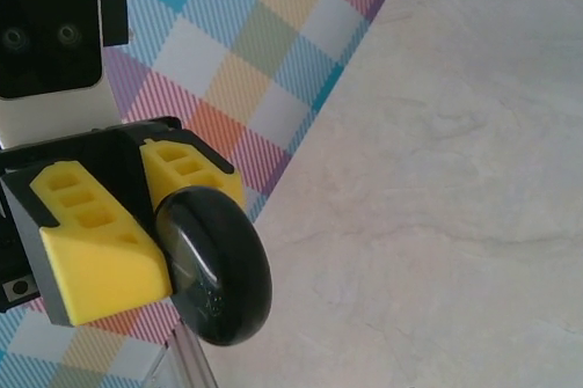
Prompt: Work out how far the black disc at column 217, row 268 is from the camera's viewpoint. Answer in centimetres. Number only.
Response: 11.7

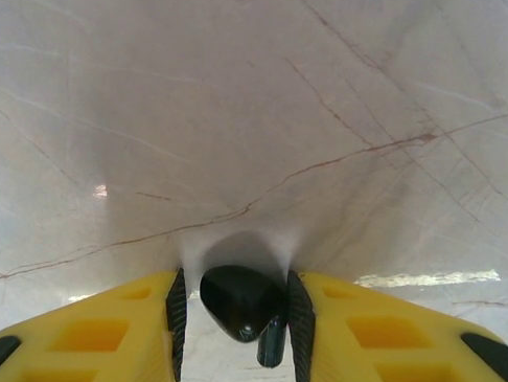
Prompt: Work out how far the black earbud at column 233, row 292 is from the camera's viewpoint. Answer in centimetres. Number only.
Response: 8.5

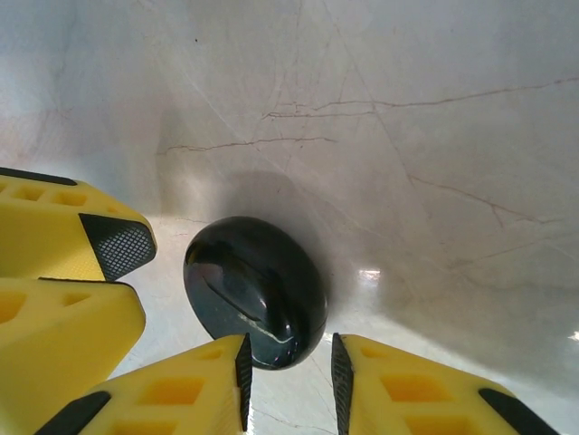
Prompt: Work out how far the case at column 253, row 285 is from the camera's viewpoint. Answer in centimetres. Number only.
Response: 9.3

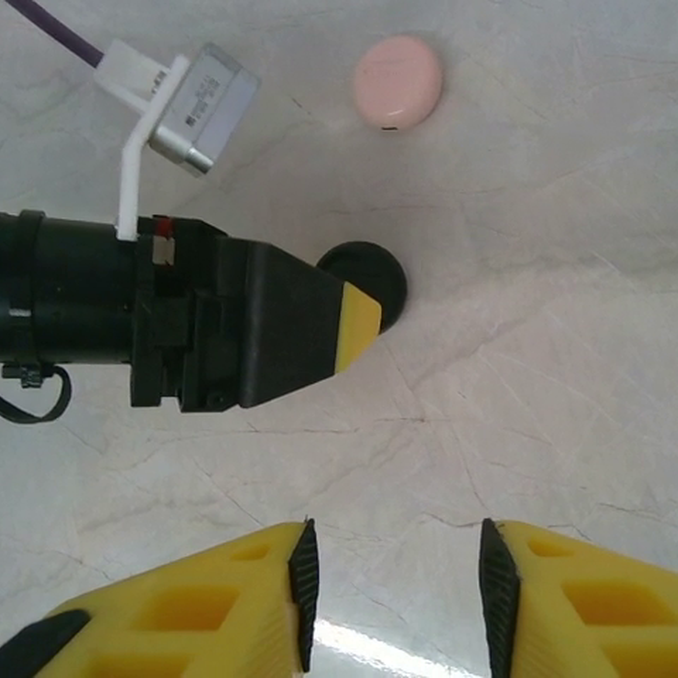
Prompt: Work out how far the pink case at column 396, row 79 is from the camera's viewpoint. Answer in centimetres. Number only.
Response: 28.5

